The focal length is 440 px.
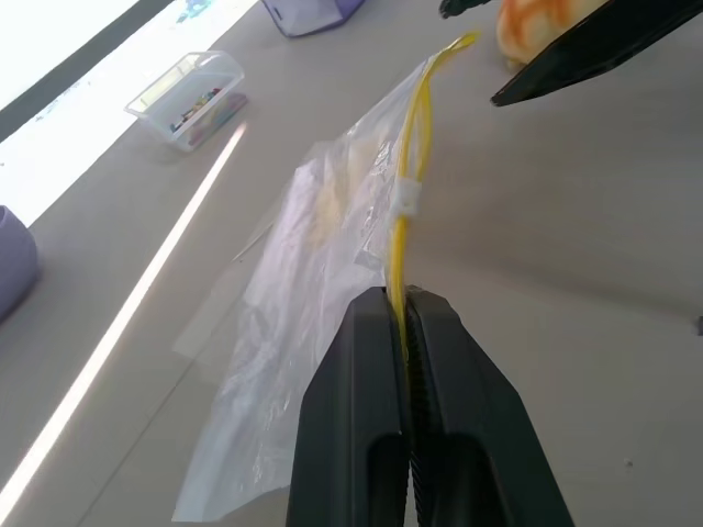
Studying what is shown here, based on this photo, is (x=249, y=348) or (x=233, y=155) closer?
(x=249, y=348)

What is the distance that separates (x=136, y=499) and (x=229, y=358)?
0.075 meters

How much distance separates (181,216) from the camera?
1.146 ft

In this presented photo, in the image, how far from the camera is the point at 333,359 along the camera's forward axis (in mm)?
71

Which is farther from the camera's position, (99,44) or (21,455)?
(99,44)

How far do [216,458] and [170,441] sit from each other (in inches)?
1.38

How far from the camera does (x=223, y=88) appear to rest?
0.439 meters

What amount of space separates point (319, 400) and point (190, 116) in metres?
0.440

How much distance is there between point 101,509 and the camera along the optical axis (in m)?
0.205

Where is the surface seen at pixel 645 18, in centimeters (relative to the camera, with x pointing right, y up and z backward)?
(9.1, 7.8, -13.2)

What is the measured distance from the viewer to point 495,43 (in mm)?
285

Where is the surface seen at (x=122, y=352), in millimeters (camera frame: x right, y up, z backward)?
(-146, -54, -275)

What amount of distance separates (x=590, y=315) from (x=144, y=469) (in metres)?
0.209

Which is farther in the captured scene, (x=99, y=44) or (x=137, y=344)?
(x=99, y=44)

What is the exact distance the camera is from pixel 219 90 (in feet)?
1.454

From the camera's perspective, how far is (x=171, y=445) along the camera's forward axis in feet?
0.687

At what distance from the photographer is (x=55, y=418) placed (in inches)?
10.45

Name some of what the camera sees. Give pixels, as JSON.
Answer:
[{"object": "crinkly clear plastic bag", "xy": [317, 276]}]
